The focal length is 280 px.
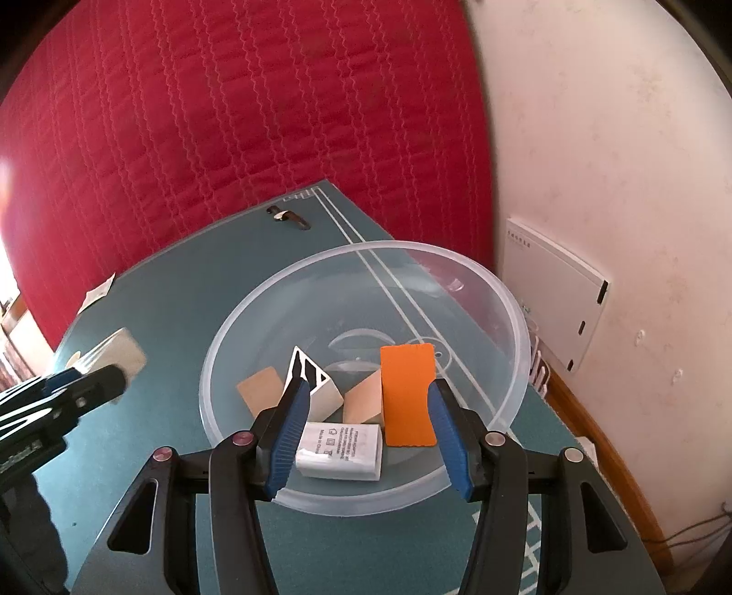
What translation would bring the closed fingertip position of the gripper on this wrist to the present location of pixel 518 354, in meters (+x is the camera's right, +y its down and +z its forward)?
(0.086, -0.012, 0.015)

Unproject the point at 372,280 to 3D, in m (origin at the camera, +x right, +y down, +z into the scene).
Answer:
(0.005, -0.030, 0.270)

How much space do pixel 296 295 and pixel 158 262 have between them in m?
0.484

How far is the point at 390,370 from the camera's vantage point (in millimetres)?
154

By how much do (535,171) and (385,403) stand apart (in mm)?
750

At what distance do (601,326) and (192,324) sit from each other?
82.9 cm

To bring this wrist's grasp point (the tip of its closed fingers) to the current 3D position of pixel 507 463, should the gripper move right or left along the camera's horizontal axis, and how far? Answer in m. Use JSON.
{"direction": "right", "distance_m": 0.037}

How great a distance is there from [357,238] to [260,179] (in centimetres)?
40.1

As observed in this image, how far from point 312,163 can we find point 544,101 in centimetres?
59.7

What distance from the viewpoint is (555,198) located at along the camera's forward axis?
563mm

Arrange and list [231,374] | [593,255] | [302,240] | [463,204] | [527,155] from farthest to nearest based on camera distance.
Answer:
[463,204], [527,155], [593,255], [302,240], [231,374]

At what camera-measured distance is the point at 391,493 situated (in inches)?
4.06

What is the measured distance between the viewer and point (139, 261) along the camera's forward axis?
1.879 ft

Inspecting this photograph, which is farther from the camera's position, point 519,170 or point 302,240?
point 519,170

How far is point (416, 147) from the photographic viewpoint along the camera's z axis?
638 millimetres

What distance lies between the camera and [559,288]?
25.51 inches

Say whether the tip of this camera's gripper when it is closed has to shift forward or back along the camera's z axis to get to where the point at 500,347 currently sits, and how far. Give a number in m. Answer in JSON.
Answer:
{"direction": "forward", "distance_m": 0.051}

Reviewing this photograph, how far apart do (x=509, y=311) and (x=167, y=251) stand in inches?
27.46

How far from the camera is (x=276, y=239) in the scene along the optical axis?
0.413 metres

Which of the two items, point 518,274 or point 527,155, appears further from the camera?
point 518,274

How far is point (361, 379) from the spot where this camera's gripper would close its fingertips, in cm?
6.5

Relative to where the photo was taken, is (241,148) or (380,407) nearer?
(380,407)

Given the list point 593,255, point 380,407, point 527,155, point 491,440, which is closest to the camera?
point 491,440

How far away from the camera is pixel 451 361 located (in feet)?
0.622

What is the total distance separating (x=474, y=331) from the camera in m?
0.204

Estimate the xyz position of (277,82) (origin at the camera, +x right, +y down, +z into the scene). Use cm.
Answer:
(-20.3, -52.0, 46.0)

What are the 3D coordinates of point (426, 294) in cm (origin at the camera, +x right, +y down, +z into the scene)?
(5.2, -1.5, 24.5)
